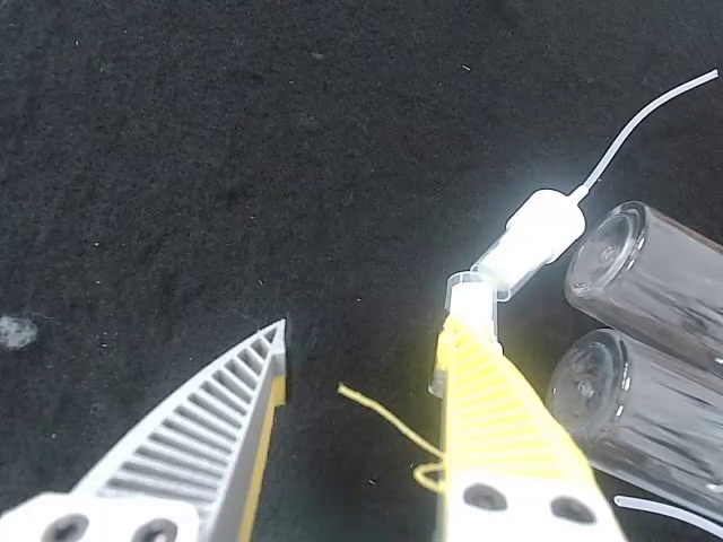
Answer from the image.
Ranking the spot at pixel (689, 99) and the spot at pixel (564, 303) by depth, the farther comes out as the spot at pixel (689, 99).
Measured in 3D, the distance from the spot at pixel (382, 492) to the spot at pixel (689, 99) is 9.1 in.
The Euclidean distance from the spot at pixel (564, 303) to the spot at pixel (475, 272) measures 1.6 in.
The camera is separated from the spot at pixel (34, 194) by 6.7 in.
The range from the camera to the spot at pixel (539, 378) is 7.1 in.
